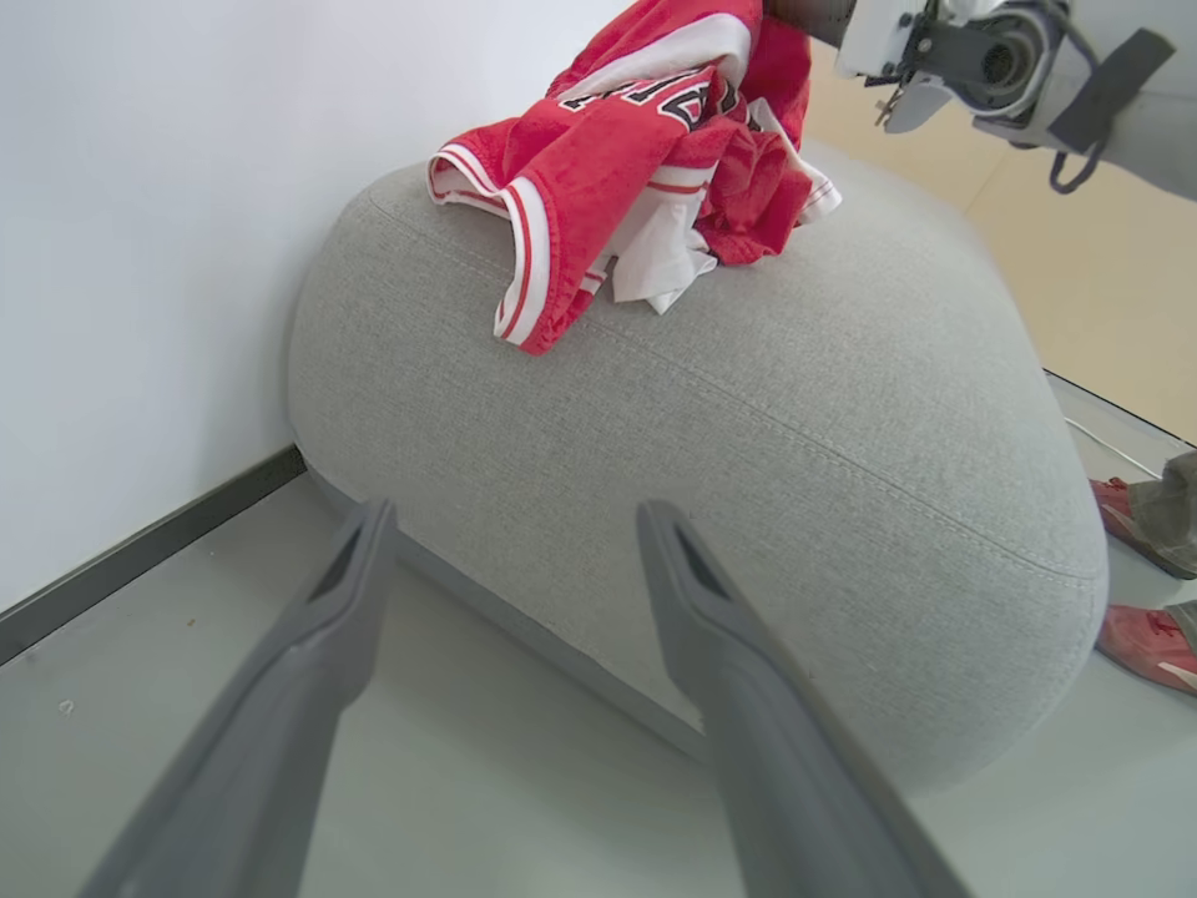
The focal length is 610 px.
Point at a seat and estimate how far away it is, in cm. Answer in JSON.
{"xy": [754, 450], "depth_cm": 32.3}
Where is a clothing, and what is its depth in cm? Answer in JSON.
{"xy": [605, 176], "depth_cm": 28.5}
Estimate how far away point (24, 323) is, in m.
0.32
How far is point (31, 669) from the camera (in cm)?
40.0
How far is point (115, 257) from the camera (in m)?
0.34
